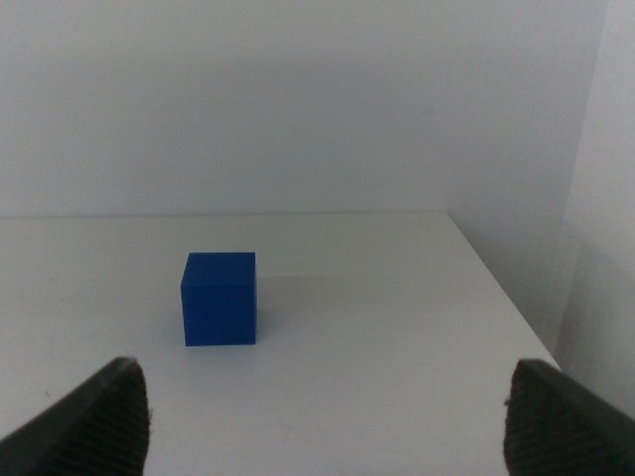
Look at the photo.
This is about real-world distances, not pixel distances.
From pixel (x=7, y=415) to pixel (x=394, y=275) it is 31.8 cm.
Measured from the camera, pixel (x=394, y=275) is 52.8 cm away.
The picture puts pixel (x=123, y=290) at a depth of 49.6 cm.
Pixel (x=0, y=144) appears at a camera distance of 60.5 cm.
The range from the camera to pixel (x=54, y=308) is 46.6 cm.
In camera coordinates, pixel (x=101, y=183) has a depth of 62.9 cm.
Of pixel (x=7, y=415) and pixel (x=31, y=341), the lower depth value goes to pixel (x=7, y=415).
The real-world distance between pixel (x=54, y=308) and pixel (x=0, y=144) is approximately 23.7 cm.
